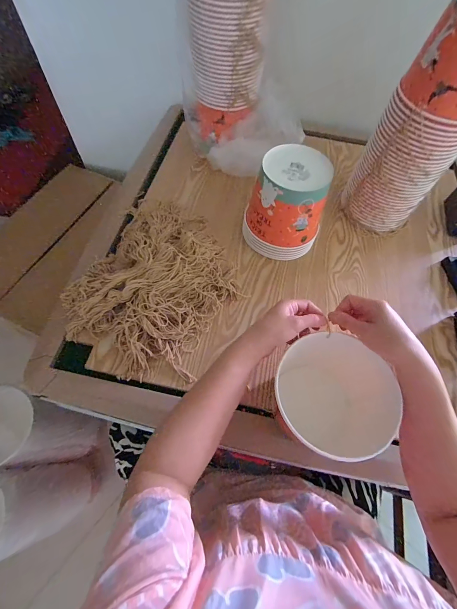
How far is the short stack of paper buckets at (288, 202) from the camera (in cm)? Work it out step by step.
Endpoints: (307, 146), (269, 258)
Actual span ≈ 24.2 cm
Span in the image = sqrt((307 - 269)^2 + (258 - 146)^2) = 118 px
Focal length ≈ 280 px
Distance from the camera = focal length * actual span / span in the image = 280 * 24.2 / 118 = 57.4 cm
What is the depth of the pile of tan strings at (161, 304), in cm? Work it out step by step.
Endpoints: (215, 241), (114, 375)
Actual span ≈ 32.7 cm
Span in the image = sqrt((215 - 114)^2 + (375 - 241)^2) = 168 px
Distance from the camera = focal length * actual span / span in the image = 280 * 32.7 / 168 = 54.5 cm
